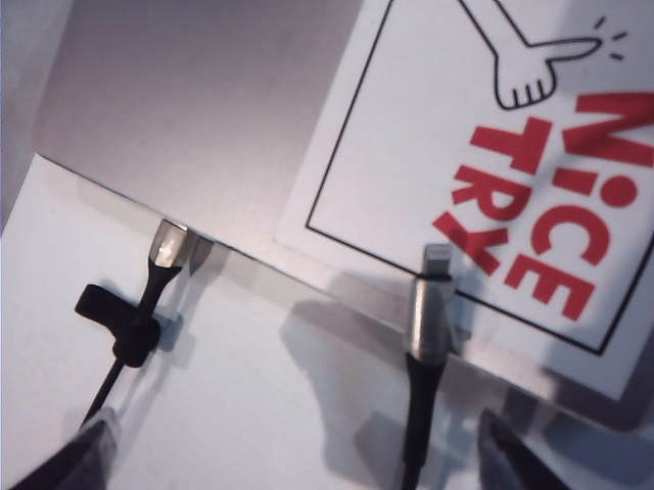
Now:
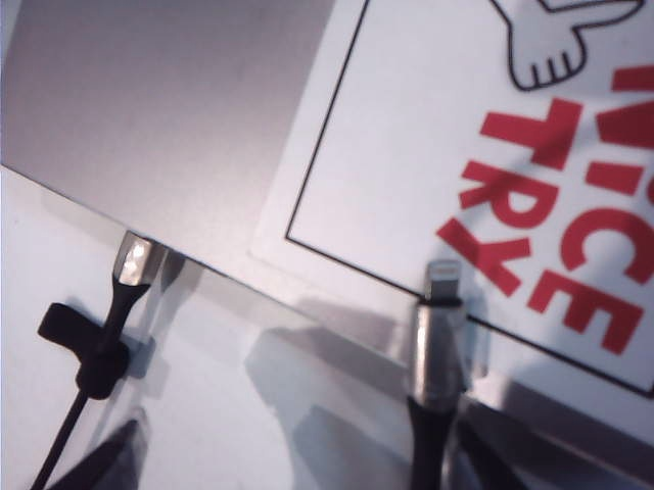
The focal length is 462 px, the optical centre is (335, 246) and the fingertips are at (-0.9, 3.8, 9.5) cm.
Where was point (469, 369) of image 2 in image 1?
[457, 334]
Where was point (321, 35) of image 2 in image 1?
[341, 57]
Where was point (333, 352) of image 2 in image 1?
[342, 327]
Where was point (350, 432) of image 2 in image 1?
[358, 397]
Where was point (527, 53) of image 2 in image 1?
[510, 79]
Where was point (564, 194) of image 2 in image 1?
[535, 194]
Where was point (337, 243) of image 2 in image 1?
[350, 231]
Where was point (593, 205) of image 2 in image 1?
[558, 203]
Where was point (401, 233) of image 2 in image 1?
[403, 223]
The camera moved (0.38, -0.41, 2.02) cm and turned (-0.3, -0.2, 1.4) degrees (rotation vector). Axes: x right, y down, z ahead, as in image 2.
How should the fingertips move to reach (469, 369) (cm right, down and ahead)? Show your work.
Same point in image 1: (457, 334)
Lens distortion: small
With the camera's turn undone = (457, 334) rotated by (0.3, 0.2, -1.4) degrees = (461, 329)
Disparity in y = 329 − 369 = -40 px
Pixels from centre = 329 − 246 = 83 px
Depth = (focal length × move down − pixels from centre × move ahead) / disparity = (462 × (-0.41) − 83 × 2.02) / (-40) = (-189.42 − 167.66) / (-40) = -357.08 / (-40) = 8.9 cm
Right of the camera = (x − centre x) × depth / focal length = (469 − 335) × 8.9 / 462 = 2.6 cm
Down from the camera = (y − centre y) × depth / focal length = (369 − 246) × 8.9 / 462 = 2.4 cm
From the fingertips = (right, down, depth) − fingertips = (2.6, 2.4, 8.9) − (-0.9, 3.8, 9.5) = (3.5, -1.4, -0.6) cm
Between the fingers? maybe
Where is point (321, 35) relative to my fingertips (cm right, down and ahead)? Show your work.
Same point in image 1: (341, 57)
Lens distortion: small
With the camera's turn undone = (341, 57) rotated by (0.3, 0.2, -1.4) degrees = (338, 54)
Disparity in y = 54 − 35 = 19 px
Pixels from centre = 54 − 246 = -192 px
Depth = (focal length × move down − pixels from centre × move ahead) / disparity = (462 × (-0.41) − (-192) × 2.02) / 19 = (-189.42 − (-387.84)) / 19 = 198.42 / 19 = 10.4 cm
Right of the camera = (x − centre x) × depth / focal length = (321 − 335) × 10.4 / 462 = -0.3 cm
Down from the camera = (y − centre y) × depth / focal length = (35 − 246) × 10.4 / 462 = -4.7 cm
From the fingertips = (right, down, depth) − fingertips = (-0.3, -4.7, 10.4) − (-0.9, 3.8, 9.5) = (0.6, -8.5, 0.9) cm
Between the fingers? no
